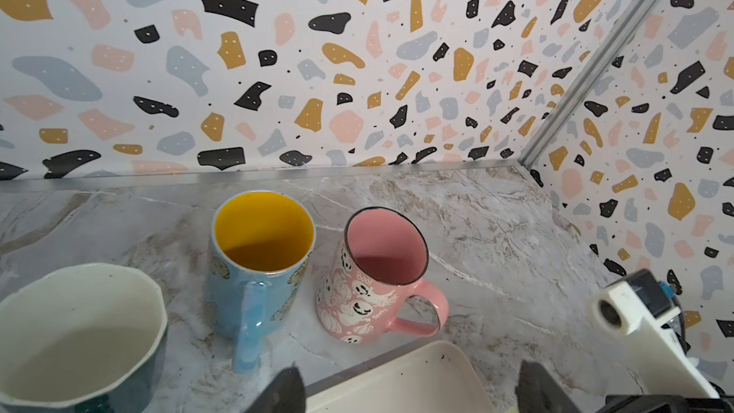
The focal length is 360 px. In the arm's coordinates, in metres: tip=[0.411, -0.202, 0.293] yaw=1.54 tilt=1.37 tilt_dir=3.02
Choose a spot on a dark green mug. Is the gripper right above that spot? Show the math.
Dark green mug: at (72, 345)
Spot straight below the gripper: below the picture
Error right in the picture: about -0.161 m
Error up in the picture: about 0.091 m
Picture right, in the arm's axes = (cos(yaw), sin(yaw)) = (cos(1.54), sin(1.54)) = (0.031, 1.000)
Picture up, in the arm's axes = (-sin(yaw), cos(yaw)) = (-1.000, 0.031)
Move = error right * picture right + error up * picture up = -0.161 * (0.031, 1.000) + 0.091 * (-1.000, 0.031) = (-0.096, -0.158) m
New position = tip + move = (0.411, -0.202) + (-0.096, -0.158) = (0.315, -0.360) m
Length of the move = sqrt((-0.096)^2 + (-0.158)^2) = 0.185 m
Lined up (within 0.02 m)? 0.185 >= 0.02, so no
